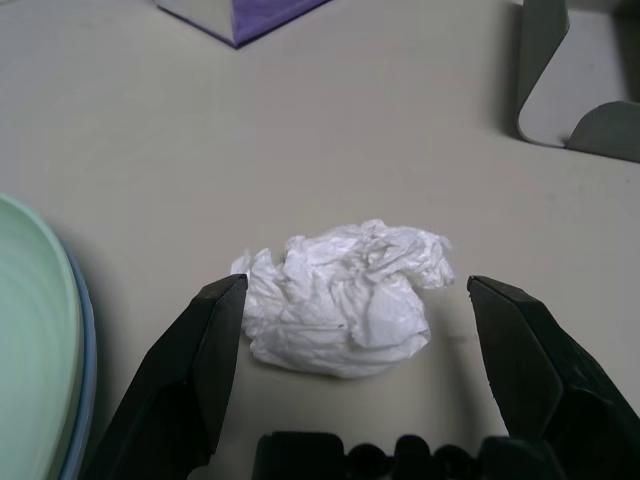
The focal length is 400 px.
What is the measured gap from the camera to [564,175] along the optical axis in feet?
0.586

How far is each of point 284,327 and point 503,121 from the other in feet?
0.527

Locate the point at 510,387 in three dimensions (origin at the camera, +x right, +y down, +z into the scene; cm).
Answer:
(4.4, 3.4, 9.1)

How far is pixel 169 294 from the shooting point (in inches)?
5.83

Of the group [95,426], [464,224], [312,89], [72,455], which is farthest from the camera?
[312,89]

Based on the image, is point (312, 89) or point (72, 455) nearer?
point (72, 455)

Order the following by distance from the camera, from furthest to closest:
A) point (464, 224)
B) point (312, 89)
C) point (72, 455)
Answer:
1. point (312, 89)
2. point (464, 224)
3. point (72, 455)

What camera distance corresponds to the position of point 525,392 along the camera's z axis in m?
0.085

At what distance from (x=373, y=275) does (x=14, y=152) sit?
0.643ft

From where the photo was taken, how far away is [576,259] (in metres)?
0.152

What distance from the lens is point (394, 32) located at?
0.834ft

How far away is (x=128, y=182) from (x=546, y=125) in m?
0.206

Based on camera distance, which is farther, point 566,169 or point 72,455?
point 566,169

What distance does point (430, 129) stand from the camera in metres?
0.199

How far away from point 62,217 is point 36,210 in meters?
0.014

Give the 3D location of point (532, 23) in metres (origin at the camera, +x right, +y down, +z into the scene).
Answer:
(0.113, -0.116, 0.207)

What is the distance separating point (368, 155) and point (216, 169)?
73mm

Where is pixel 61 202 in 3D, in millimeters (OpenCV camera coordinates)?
(-117, -17, 176)

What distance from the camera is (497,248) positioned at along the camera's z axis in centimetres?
15.6

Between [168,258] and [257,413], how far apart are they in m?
0.071

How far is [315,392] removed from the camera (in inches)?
4.98

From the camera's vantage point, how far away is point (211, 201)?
174 millimetres
